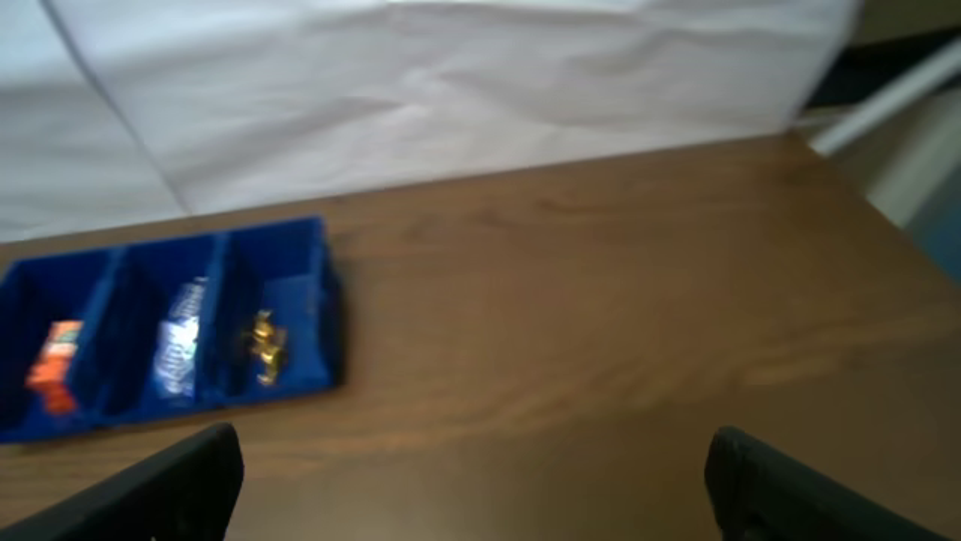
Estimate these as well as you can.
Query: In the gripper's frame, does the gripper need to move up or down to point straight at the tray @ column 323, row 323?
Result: Go down.
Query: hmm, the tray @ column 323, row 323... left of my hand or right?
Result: I'd say left.
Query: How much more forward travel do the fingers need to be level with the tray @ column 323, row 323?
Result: About 287 mm.
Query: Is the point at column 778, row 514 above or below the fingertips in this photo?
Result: In the photo, the point at column 778, row 514 is below the fingertips.
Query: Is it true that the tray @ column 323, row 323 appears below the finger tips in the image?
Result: No.
